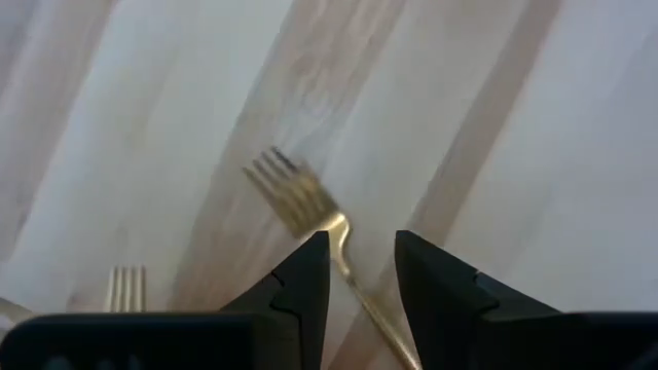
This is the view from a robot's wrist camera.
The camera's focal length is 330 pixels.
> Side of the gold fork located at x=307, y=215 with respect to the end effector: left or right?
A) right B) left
B
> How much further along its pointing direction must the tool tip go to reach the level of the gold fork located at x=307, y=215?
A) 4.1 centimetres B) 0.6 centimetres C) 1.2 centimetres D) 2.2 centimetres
A
